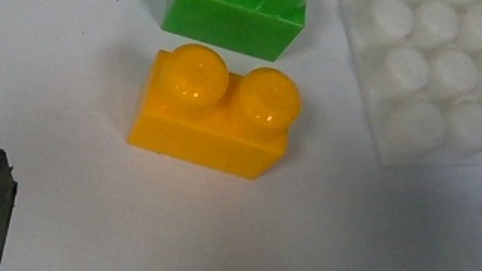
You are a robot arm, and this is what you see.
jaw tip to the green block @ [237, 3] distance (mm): 184
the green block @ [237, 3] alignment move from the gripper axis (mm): right 10, down 50
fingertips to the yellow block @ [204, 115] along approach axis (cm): 11.9
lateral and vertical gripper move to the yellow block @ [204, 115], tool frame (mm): left 6, down 73
